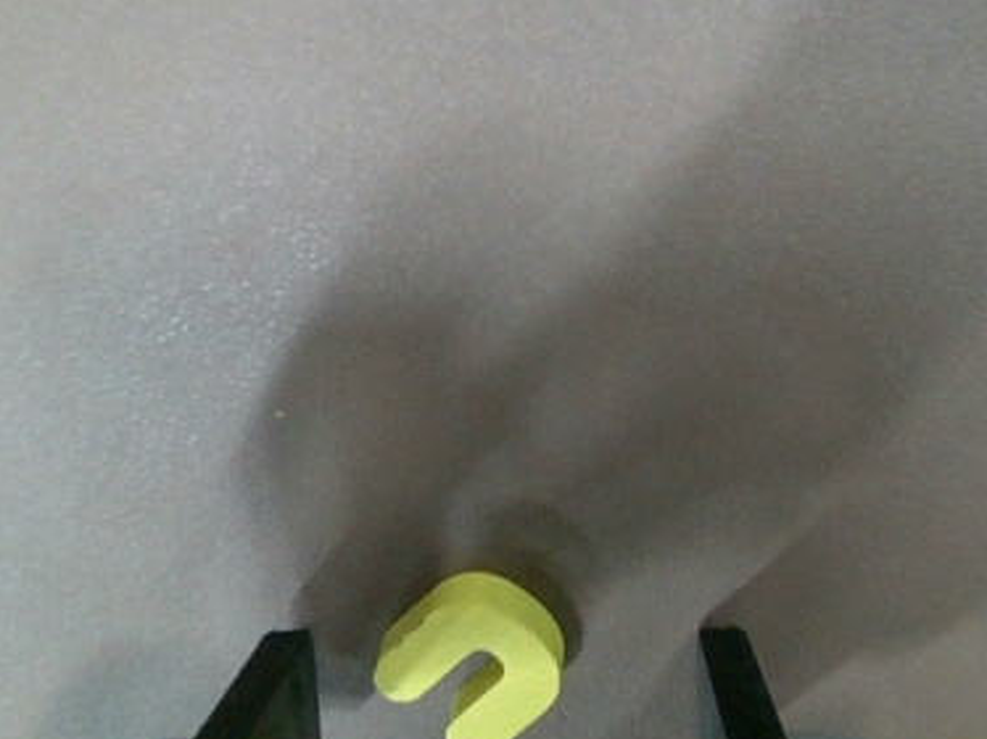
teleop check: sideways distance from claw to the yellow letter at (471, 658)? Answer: Roughly 0.5 cm to the left for the yellow letter at (471, 658).
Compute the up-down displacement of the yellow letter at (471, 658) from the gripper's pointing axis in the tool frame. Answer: 0.5 cm up in the wrist view.
